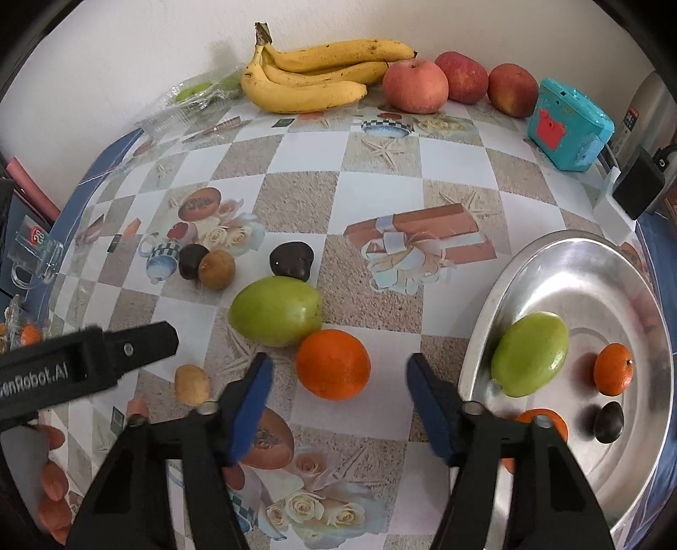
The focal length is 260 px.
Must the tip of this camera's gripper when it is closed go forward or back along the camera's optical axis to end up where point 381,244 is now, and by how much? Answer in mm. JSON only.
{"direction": "forward", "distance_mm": 37}

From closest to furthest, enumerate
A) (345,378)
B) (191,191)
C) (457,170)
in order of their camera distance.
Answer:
1. (345,378)
2. (457,170)
3. (191,191)

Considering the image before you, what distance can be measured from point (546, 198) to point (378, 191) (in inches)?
6.16

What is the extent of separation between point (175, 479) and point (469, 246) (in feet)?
0.852

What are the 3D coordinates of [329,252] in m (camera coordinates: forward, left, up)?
(0.170, 0.005, 0.025)

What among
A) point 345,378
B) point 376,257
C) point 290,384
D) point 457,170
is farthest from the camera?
point 457,170

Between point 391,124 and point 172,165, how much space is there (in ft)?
0.864

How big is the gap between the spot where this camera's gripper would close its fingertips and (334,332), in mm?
18

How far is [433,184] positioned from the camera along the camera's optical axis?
0.180 metres

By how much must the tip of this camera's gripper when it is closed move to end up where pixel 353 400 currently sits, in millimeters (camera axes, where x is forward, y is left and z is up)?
(3, -8, -23)

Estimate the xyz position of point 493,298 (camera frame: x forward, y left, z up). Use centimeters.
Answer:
(11.1, -7.7, -0.3)

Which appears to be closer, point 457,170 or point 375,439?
point 375,439

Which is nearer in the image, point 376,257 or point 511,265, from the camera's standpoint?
point 511,265

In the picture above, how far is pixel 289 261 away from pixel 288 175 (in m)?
0.097

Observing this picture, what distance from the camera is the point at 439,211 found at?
17.0 centimetres

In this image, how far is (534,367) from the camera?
95 millimetres

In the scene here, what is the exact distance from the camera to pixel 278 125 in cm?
24.1

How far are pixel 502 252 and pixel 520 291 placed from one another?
0.139 feet

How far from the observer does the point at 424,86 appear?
0.612 feet

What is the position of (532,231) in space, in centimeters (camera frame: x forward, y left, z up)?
(15.5, -15.0, 4.6)

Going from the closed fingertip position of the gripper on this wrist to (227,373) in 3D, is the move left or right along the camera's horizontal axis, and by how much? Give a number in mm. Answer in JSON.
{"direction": "left", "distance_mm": 70}

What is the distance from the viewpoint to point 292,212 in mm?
188

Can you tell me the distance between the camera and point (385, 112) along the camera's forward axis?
23.1cm

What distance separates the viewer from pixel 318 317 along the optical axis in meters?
0.132

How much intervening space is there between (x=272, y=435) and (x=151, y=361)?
78 mm

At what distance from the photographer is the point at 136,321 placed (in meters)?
0.172

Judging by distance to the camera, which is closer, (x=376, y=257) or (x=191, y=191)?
(x=376, y=257)
